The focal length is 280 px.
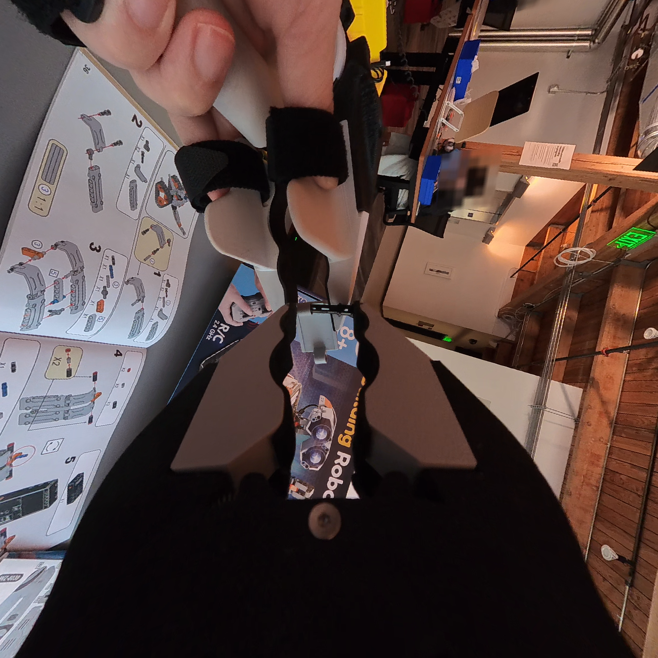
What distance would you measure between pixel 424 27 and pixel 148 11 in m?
5.252

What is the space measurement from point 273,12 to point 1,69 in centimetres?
17.4

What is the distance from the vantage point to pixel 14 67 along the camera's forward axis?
147 millimetres

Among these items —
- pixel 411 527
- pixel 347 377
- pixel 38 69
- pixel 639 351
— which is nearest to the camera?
pixel 411 527

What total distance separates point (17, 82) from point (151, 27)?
158mm

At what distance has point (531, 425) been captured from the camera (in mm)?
3867

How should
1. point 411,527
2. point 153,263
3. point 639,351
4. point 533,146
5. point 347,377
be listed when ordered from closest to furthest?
point 411,527 → point 153,263 → point 347,377 → point 533,146 → point 639,351

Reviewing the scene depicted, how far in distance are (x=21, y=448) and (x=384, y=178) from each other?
247.9cm

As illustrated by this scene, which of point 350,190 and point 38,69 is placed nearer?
point 350,190

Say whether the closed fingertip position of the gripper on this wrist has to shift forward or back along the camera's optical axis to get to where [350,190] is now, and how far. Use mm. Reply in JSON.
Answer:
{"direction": "back", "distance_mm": 19}

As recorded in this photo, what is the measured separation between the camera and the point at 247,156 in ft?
0.417

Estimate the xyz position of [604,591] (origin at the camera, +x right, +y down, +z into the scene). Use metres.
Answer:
(2.731, 2.602, 2.734)

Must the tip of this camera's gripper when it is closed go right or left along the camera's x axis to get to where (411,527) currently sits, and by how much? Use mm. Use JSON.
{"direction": "right", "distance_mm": 16}

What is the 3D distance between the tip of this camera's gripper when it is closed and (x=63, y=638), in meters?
0.132

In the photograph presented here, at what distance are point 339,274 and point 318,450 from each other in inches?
9.51

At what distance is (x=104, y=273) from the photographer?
20.3cm

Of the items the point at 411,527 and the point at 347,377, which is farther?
the point at 347,377

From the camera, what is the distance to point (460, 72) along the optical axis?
2.017m

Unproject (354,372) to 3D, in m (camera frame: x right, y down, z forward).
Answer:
(0.032, 0.054, 0.349)

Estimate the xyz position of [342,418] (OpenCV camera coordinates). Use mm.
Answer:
(16, 108, 335)

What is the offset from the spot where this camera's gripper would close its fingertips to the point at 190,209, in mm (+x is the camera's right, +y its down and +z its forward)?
(-135, -104, 119)

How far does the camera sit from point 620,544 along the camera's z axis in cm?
272.6

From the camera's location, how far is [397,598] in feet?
0.136

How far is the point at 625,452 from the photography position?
297.4 cm

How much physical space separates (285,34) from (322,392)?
298 millimetres

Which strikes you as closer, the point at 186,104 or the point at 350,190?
the point at 186,104

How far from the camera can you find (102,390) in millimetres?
236
